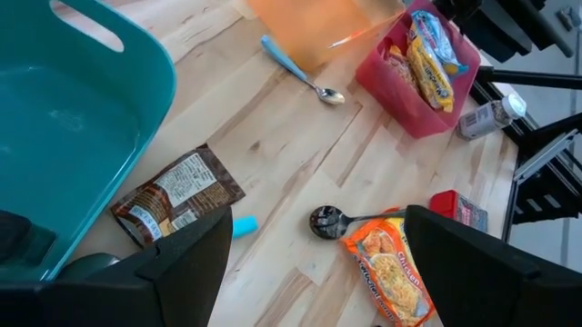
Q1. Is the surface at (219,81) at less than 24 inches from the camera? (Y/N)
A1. Y

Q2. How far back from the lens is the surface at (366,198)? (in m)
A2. about 0.433 meters

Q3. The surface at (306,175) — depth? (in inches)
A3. about 15.7 inches

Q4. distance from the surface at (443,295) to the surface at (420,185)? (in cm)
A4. about 44.3 centimeters

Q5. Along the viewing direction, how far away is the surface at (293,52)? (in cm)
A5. about 44.4 centimeters

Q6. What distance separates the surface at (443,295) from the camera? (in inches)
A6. about 3.3 inches

